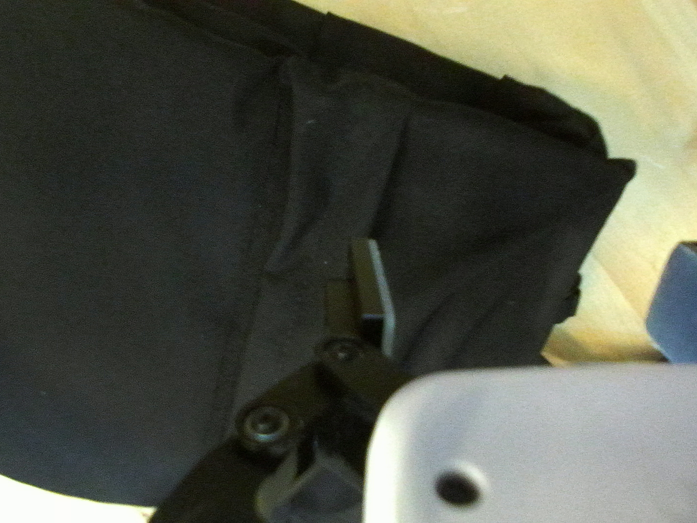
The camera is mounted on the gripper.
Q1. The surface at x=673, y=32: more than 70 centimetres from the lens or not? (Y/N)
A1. N

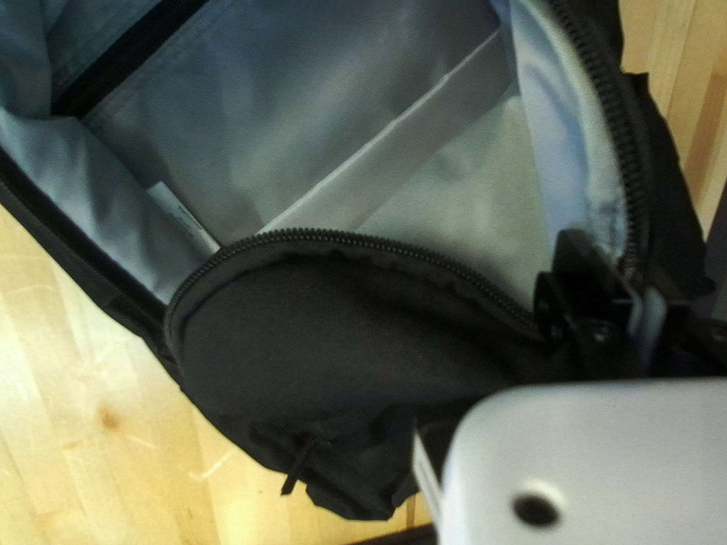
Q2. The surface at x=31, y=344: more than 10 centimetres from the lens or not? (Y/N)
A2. Y

